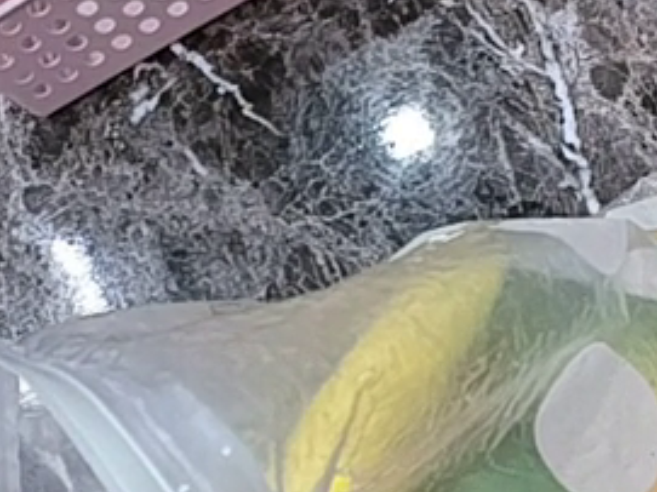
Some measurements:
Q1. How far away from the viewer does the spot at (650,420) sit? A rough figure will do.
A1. 16 cm.

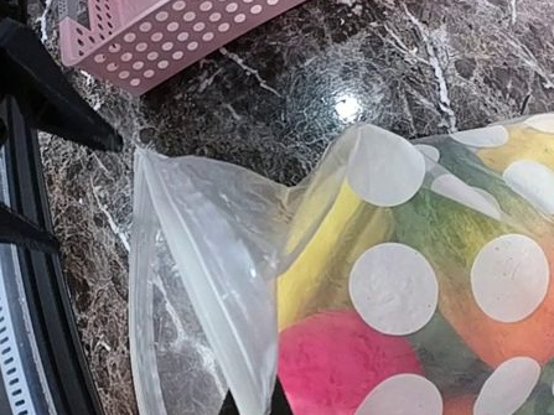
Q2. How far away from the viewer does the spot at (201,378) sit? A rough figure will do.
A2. 28 cm.

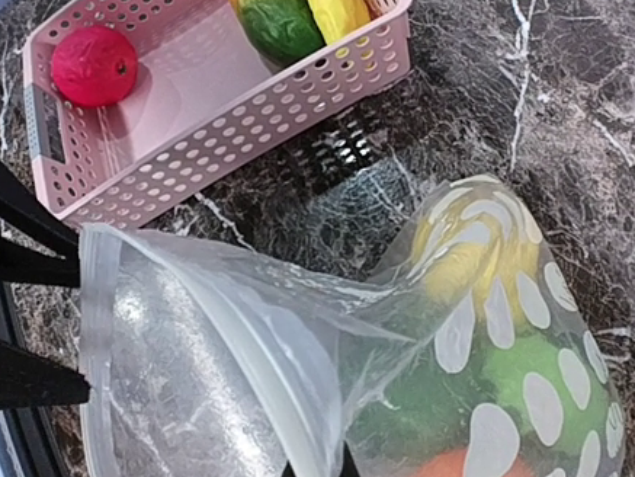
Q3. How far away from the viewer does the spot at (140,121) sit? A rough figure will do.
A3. 41 cm.

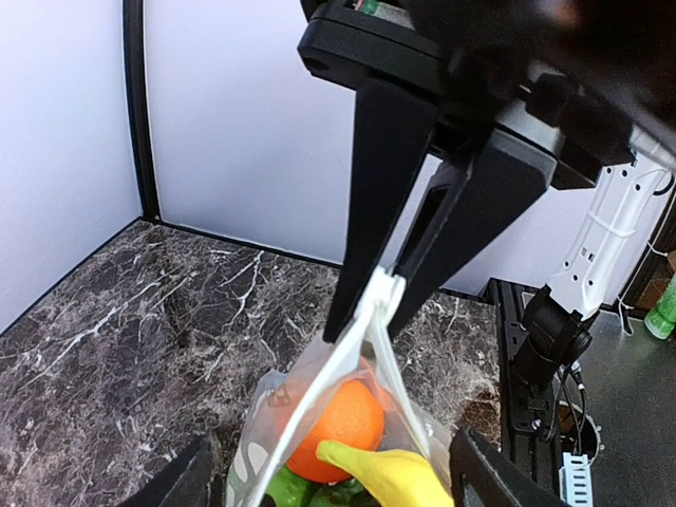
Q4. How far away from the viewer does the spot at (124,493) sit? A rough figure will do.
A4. 27 cm.

